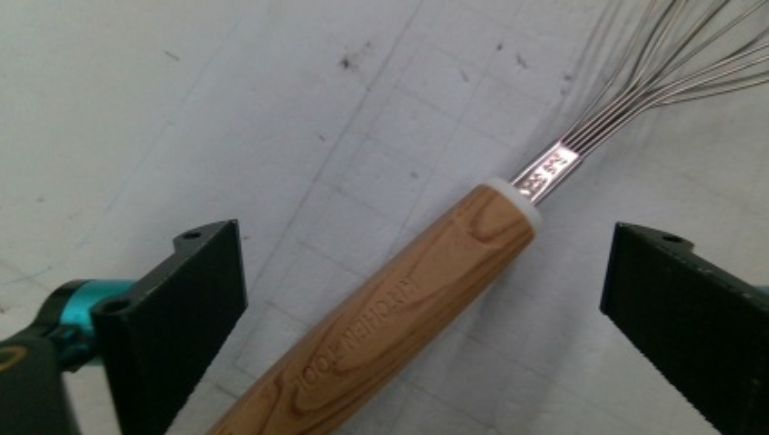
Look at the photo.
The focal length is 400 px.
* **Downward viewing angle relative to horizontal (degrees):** 79
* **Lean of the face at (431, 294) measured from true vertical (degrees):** 80
